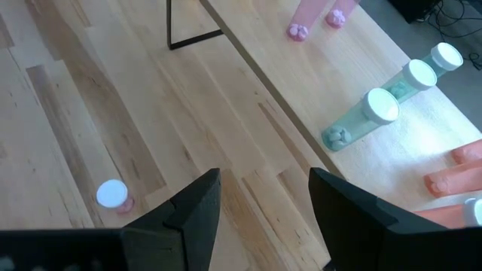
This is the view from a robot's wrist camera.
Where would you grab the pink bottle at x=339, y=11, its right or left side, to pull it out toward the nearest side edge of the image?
Right.

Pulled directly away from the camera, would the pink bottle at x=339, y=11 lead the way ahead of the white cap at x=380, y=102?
Yes.

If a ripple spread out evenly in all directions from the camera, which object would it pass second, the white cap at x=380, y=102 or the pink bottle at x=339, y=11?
The pink bottle.

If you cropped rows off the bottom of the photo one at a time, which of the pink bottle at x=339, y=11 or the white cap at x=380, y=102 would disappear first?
The white cap.

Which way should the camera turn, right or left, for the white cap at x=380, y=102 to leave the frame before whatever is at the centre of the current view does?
Left.

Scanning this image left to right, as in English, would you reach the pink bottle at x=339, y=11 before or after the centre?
After.

